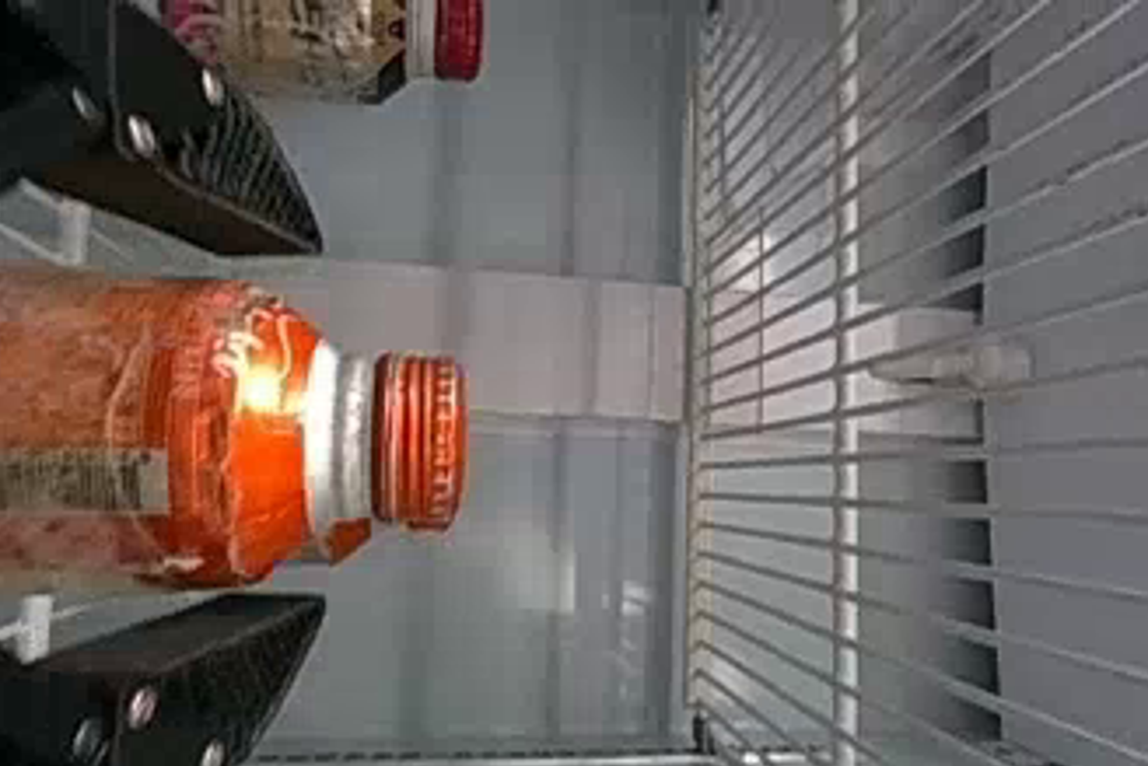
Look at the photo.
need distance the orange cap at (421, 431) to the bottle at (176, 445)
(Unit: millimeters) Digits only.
46
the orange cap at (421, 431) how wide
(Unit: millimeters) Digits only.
19
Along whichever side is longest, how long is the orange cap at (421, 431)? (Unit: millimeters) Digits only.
37
